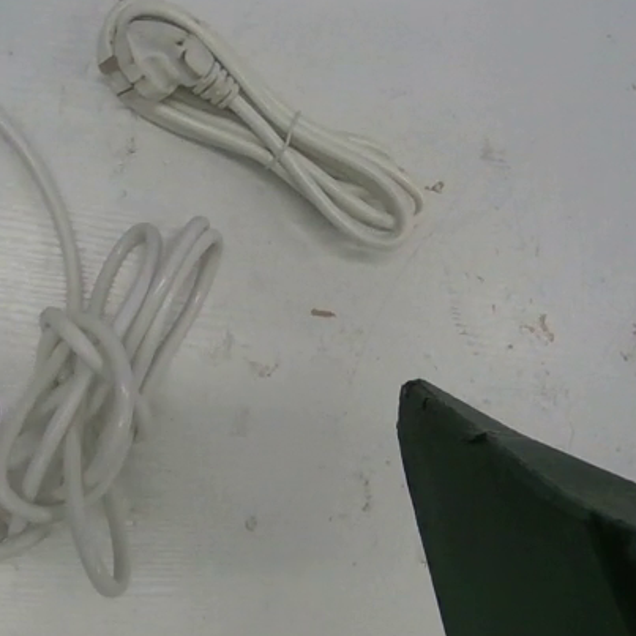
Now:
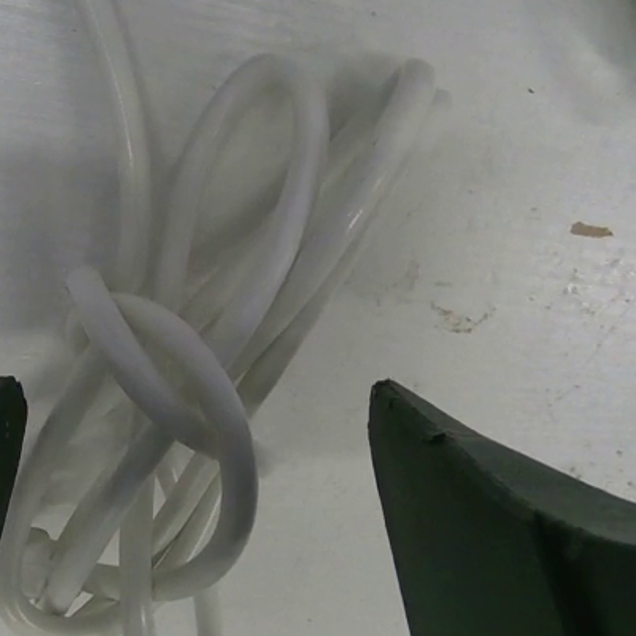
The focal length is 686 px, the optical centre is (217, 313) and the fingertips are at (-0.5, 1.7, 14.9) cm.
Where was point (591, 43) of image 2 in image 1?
[293, 220]
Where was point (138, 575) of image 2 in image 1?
[74, 477]
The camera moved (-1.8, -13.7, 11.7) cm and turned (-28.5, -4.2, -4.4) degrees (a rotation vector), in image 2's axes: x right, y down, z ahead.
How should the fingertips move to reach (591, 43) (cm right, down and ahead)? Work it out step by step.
Match in image 1: (293, 220)
Lens distortion: small
With the camera's turn undone = (293, 220) rotated by (28.5, 4.2, 4.4) degrees = (393, -183)
Shift in y = -183 - 43 = -226 px
Pixels from centre = -183 - 313 = -496 px
Depth = (focal length * move down - pixels from centre * move ahead) / shift = (686 * (-13.7) - (-496) * 11.7) / (-226) = (-9398.2 - (-5803.2)) / (-226) = -3595 / (-226) = 15.9 cm
Right of the camera = (x - centre x) * depth / focal length = (591 - 217) * 15.9 / 686 = 8.7 cm
Down from the camera = (y - centre y) * depth / focal length = (43 - 313) * 15.9 / 686 = -6.3 cm
Offset = (right, down, depth) - fingertips = (8.7, -6.3, 15.9) - (-0.5, 1.7, 14.9) = (9.2, -8.0, 1.0) cm
Between the fingers? no
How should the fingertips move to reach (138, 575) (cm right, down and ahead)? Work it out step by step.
Match in image 1: (74, 477)
Lens distortion: small
With the camera's turn undone = (74, 477) rotated by (28.5, 4.2, 4.4) degrees = (127, 119)
Shift in y = 119 - 575 = -456 px
Pixels from centre = 119 - 313 = -194 px
Depth = (focal length * move down - pixels from centre * move ahead) / shift = (686 * (-13.7) - (-194) * 11.7) / (-456) = (-9398.2 - (-2269.8)) / (-456) = -7128.4 / (-456) = 15.6 cm
Right of the camera = (x - centre x) * depth / focal length = (138 - 217) * 15.6 / 686 = -1.8 cm
Down from the camera = (y - centre y) * depth / focal length = (575 - 313) * 15.6 / 686 = 6.0 cm
Offset = (right, down, depth) - fingertips = (-1.8, 6.0, 15.6) - (-0.5, 1.7, 14.9) = (-1.3, 4.3, 0.7) cm
Between the fingers? no
